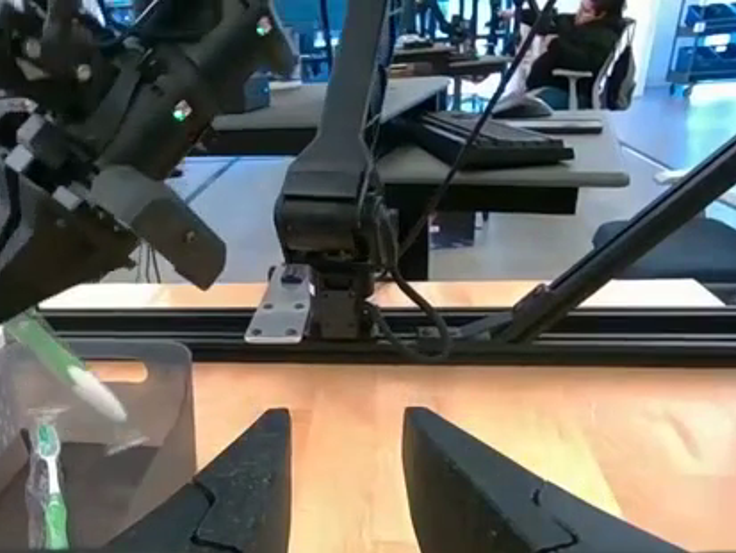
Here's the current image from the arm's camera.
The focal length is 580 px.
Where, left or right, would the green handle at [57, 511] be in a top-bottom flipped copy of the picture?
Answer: left
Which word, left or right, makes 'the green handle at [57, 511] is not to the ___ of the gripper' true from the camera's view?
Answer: right
